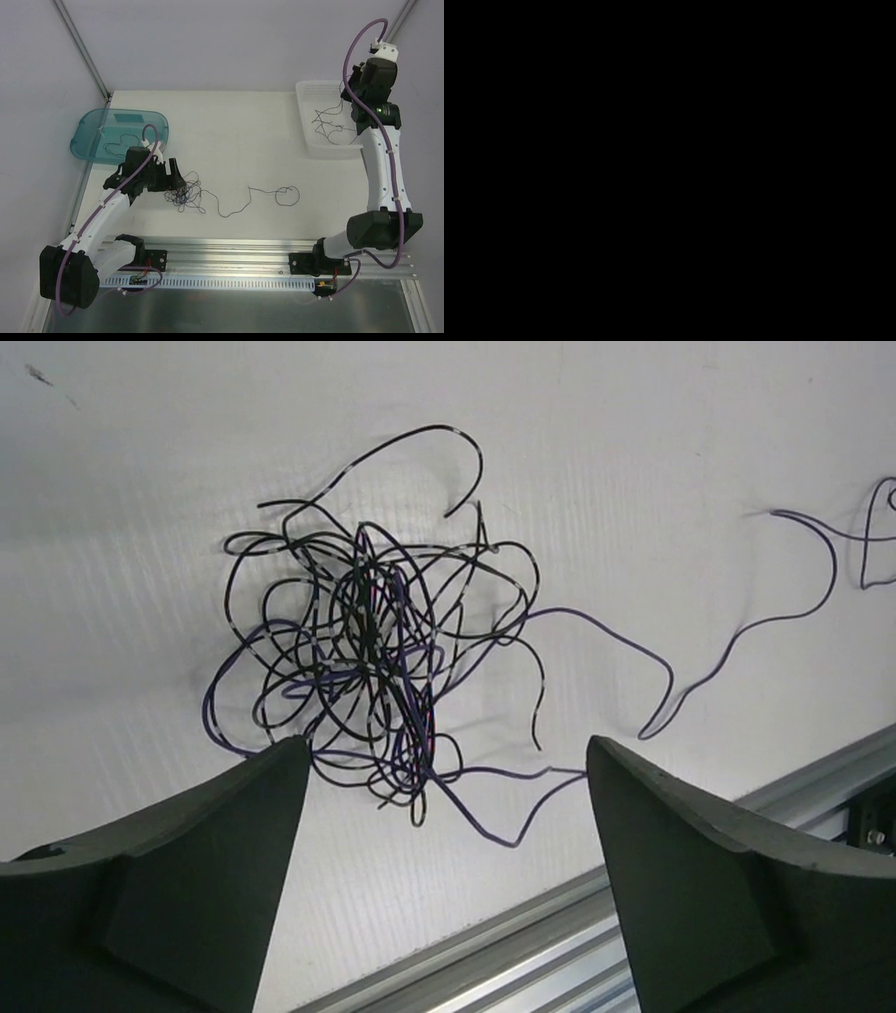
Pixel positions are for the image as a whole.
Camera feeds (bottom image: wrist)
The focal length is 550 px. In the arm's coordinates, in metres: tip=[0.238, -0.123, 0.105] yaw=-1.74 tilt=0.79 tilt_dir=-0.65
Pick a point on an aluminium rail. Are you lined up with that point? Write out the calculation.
Aluminium rail: pixel (571, 907)
Going straight down, the gripper lands at: (333, 693)
Offset right in the picture ~ 0.145 m
Offset up in the picture ~ -0.147 m
Picture right, in the arm's axes = (cos(yaw), sin(yaw)) = (cos(-1.74), sin(-1.74)) = (-0.168, -0.986)
Picture up, in the arm's axes = (-sin(yaw), cos(yaw)) = (0.986, -0.168)
Move = offset right * picture right + offset up * picture up = 0.145 * (-0.168, -0.986) + (-0.147) * (0.986, -0.168) = (-0.169, -0.118) m
Target = tip + move = (0.238, -0.123) + (-0.169, -0.118) = (0.069, -0.241) m
Length of the move = sqrt((-0.169)**2 + (-0.118)**2) = 0.206 m
Lined up (within 0.02 m)? 0.206 >= 0.02, so no
